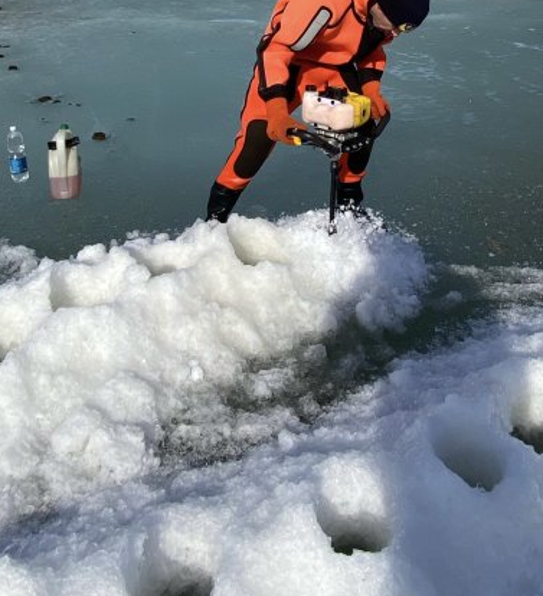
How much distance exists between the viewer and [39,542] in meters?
2.09

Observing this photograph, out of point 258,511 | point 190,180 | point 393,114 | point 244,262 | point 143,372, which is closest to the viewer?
point 258,511

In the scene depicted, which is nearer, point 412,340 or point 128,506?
point 128,506

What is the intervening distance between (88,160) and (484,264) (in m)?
2.89

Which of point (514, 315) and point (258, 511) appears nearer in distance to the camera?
point (258, 511)

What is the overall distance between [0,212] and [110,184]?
71cm

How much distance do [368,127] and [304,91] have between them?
396mm

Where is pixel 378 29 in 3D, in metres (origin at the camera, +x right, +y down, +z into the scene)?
(0.57, -1.42, 3.49)

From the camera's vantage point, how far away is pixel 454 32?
9941mm

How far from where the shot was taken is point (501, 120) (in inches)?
233

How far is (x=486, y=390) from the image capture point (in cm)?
248

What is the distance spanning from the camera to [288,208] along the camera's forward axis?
427 cm

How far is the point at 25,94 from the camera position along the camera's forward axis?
6.56 m

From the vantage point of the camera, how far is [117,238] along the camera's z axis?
12.5ft

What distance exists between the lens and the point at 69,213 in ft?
13.5

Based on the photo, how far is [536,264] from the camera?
358cm

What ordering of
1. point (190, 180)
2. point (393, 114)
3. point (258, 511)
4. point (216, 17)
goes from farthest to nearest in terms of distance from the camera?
point (216, 17), point (393, 114), point (190, 180), point (258, 511)

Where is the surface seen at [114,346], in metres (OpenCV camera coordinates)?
(-0.59, 0.17, 2.70)

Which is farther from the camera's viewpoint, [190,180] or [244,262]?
[190,180]

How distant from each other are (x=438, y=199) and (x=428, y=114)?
81.3 inches

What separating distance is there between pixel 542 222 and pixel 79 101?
14.4 ft

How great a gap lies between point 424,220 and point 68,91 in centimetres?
427

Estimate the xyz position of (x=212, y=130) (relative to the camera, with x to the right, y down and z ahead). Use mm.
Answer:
(-485, -1396, 5631)
